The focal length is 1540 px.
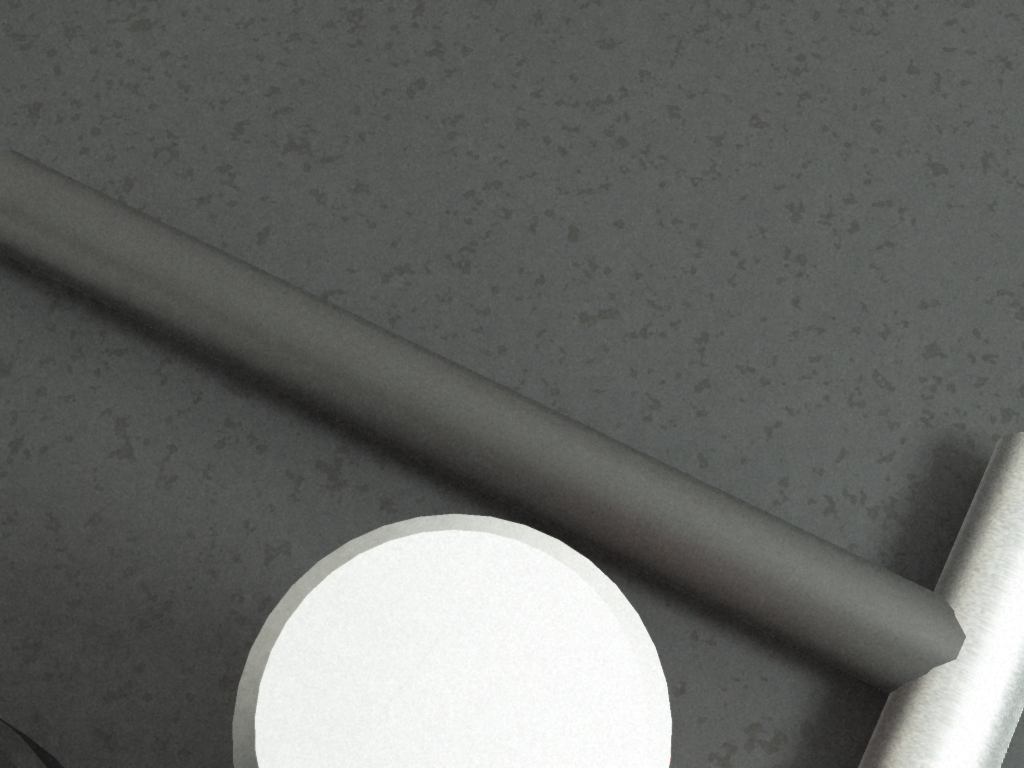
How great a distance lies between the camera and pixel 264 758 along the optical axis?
0.739ft

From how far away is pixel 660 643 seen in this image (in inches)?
14.01

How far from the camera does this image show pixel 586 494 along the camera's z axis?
0.345m

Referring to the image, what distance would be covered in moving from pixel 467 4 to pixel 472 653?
0.245 meters

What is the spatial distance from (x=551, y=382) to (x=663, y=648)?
7.2 centimetres

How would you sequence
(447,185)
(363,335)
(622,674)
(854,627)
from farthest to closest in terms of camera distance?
1. (447,185)
2. (363,335)
3. (854,627)
4. (622,674)

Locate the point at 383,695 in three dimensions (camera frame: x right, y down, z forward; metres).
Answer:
(-0.019, 0.046, 0.229)

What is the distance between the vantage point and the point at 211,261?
1.210 ft

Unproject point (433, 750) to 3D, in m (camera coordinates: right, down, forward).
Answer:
(-0.012, 0.054, 0.226)

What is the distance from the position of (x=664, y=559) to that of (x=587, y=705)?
0.117m

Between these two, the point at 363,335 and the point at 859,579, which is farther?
the point at 363,335

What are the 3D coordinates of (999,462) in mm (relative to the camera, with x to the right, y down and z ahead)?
(112, 18, 353)

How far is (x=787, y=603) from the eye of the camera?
0.336 metres

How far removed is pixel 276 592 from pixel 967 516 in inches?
6.34

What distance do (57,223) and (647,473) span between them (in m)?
0.154

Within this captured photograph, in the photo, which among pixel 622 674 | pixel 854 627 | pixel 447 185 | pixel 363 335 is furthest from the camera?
pixel 447 185

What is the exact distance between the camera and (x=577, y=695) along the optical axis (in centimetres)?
22.9

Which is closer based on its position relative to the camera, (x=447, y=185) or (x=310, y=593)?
(x=310, y=593)

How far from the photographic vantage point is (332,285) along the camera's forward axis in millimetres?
393

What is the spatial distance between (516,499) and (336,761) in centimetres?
13.3

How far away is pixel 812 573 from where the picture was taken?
0.336 metres

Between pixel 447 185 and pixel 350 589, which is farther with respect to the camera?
pixel 447 185

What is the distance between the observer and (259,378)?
0.368 metres
